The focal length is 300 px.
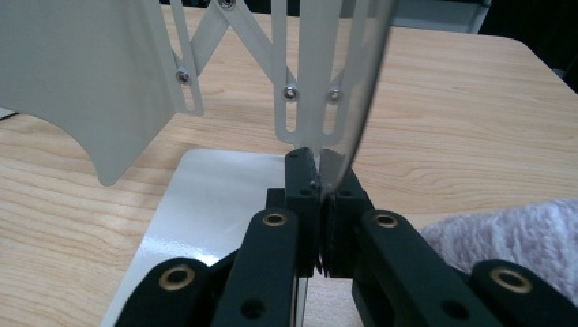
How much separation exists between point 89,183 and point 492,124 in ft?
1.02

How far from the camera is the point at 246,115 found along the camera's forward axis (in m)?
0.25

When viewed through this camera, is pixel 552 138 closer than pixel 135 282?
No

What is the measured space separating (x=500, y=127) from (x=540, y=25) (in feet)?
6.38

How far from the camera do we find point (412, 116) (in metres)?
0.26

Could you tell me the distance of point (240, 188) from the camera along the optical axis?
18.9cm

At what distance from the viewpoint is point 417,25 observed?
1.64m

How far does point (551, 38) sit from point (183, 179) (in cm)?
223.0

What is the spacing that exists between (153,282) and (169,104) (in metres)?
0.17

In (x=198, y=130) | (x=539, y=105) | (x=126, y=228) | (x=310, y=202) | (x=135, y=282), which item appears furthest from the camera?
(x=539, y=105)

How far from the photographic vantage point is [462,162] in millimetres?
214

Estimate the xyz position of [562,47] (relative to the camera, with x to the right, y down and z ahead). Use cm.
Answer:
(153.4, -65.3, 165.3)

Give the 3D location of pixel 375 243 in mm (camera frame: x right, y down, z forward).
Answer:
(19, 18, 66)

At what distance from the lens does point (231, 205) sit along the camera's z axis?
17.9cm

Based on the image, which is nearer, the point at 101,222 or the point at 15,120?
the point at 101,222

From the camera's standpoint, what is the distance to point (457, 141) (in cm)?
23.3

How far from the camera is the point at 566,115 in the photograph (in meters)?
0.27
